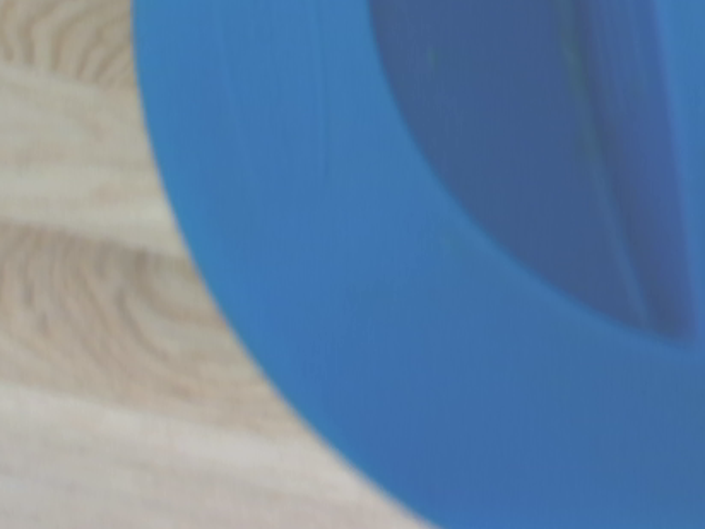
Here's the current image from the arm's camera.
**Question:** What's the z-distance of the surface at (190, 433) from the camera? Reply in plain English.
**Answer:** The surface at (190, 433) sits 309 millimeters from the camera.

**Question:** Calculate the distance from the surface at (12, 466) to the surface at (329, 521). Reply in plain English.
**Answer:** distance from the surface at (12, 466) to the surface at (329, 521) is roughly 93 millimeters

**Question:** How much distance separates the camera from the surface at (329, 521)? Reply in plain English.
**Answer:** The surface at (329, 521) is at a depth of 305 millimeters.

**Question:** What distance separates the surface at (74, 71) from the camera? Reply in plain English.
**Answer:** Looking through the camera, the surface at (74, 71) is about 311 millimeters away.

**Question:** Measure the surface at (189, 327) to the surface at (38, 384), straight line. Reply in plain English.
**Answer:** Measured in 3D, the distance from the surface at (189, 327) to the surface at (38, 384) is 47 millimeters.

